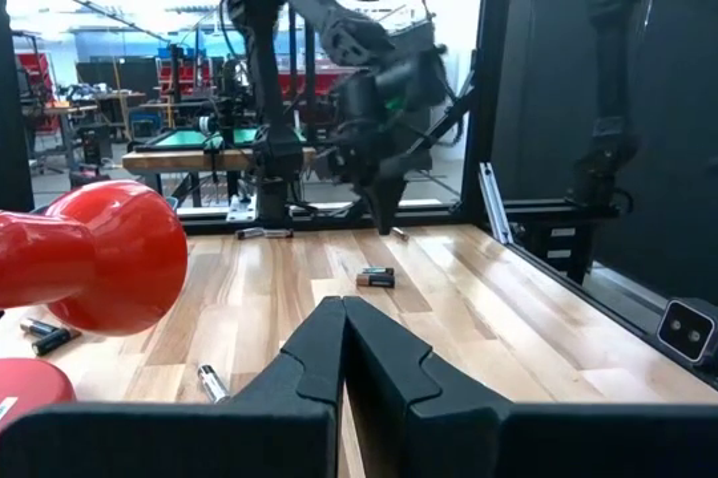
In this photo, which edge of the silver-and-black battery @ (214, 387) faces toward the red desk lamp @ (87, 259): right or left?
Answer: left
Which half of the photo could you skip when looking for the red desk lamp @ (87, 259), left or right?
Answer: right
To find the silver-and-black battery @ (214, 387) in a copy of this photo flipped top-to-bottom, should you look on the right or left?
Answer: left
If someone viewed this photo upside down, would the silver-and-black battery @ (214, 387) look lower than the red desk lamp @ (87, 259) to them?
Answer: no
